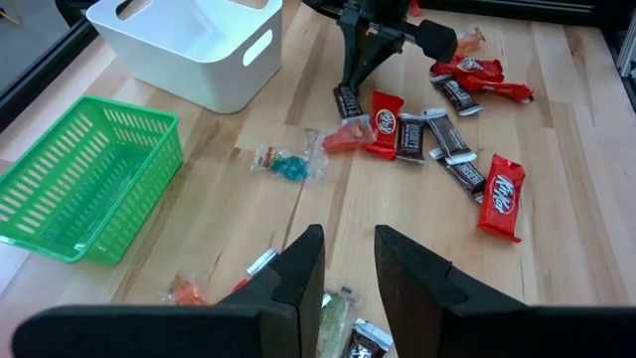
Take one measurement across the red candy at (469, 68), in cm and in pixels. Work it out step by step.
True size ≈ 8.5 cm
Edges: (431, 68), (502, 69)
Apparent size = √((502 − 431)² + (69 − 68)²) = 71 px
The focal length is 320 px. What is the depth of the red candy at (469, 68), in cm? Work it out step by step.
Depth = focal length × true size / apparent size = 320 × 8.5 / 71 = 38.3 cm
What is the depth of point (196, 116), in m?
0.380
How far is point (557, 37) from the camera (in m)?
0.466
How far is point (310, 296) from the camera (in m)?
0.071
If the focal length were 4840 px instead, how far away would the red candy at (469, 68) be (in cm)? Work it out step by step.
Depth = focal length × true size / apparent size = 4840 × 8.5 / 71 = 579.4 cm
